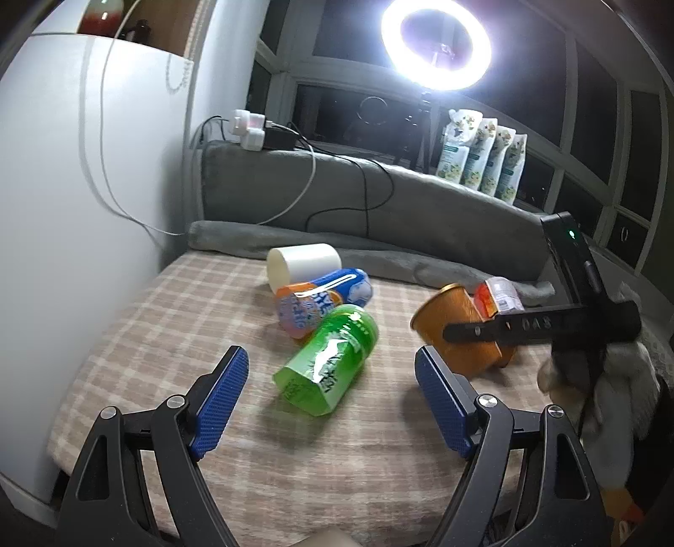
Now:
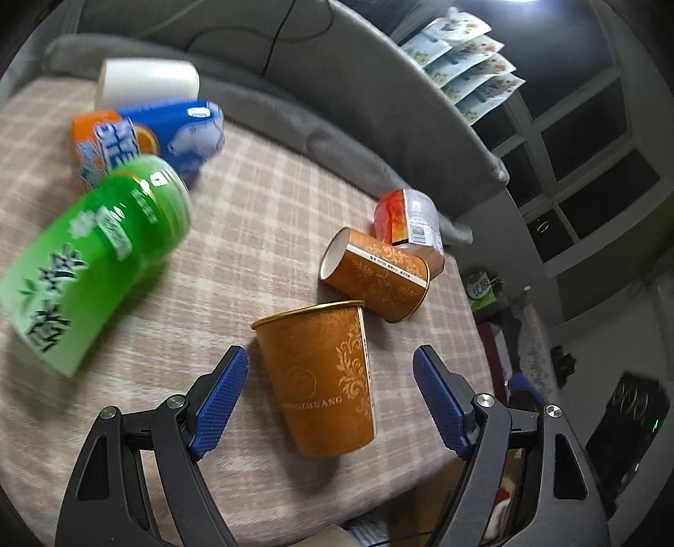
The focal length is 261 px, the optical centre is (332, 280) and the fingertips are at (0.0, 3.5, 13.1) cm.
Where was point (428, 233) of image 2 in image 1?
[509, 301]
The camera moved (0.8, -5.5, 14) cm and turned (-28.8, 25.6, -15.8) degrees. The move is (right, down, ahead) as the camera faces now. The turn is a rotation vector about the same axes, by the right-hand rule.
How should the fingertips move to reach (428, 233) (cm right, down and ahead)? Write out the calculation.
Match in image 1: (509, 301)
Lens distortion: too large to triangulate
Estimated depth ≈ 26.1 cm
Right of the camera ≈ 10.3 cm
Down from the camera ≈ -5.0 cm
Offset = (right, down, depth) - fingertips = (10.3, -5.0, 26.1) - (0.0, 3.5, 13.1) = (10.3, -8.5, 13.0) cm
Between the fingers? no
